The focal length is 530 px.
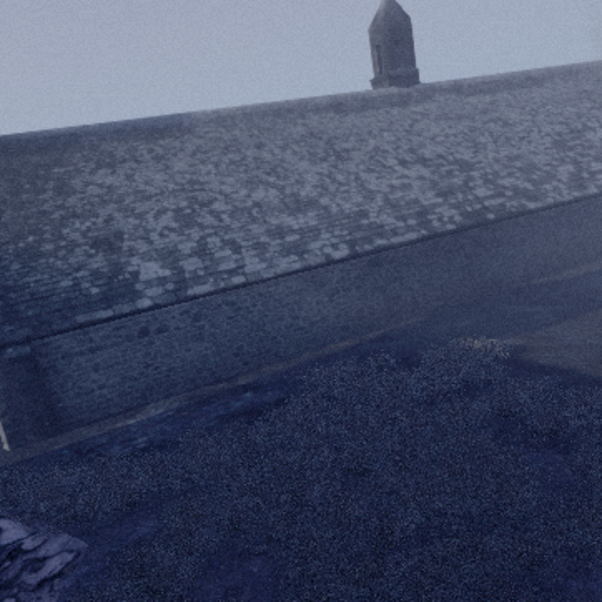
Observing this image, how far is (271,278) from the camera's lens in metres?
17.0

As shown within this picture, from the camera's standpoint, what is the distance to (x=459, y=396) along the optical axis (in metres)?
12.8

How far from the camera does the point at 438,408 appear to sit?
11295 millimetres

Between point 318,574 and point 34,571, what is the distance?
4.92m

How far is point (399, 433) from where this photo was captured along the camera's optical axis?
435 inches

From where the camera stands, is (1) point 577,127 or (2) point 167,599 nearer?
(2) point 167,599

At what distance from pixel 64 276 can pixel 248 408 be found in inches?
268

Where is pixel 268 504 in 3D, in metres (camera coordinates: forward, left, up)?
(8.84, 0.58, -3.46)

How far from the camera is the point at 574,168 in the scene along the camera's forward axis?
80.6ft

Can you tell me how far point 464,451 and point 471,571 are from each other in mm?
3228

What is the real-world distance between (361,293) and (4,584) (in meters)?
13.7

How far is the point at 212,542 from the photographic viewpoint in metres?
8.32

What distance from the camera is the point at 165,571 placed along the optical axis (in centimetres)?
752

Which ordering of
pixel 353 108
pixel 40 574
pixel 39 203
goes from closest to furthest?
pixel 40 574 → pixel 39 203 → pixel 353 108

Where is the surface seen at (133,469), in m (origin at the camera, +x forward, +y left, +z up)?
(10.88, 3.58, -3.59)

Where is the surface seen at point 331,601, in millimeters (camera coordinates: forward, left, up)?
(6670, -368, -3833)

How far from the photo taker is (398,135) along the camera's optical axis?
23.9 metres

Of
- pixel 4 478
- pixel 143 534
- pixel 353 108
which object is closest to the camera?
pixel 143 534

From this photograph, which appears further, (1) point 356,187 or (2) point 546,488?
(1) point 356,187

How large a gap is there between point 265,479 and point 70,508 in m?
3.88

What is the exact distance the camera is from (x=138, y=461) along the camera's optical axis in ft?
37.1

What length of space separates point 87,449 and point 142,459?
207 centimetres

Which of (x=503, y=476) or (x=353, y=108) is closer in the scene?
(x=503, y=476)
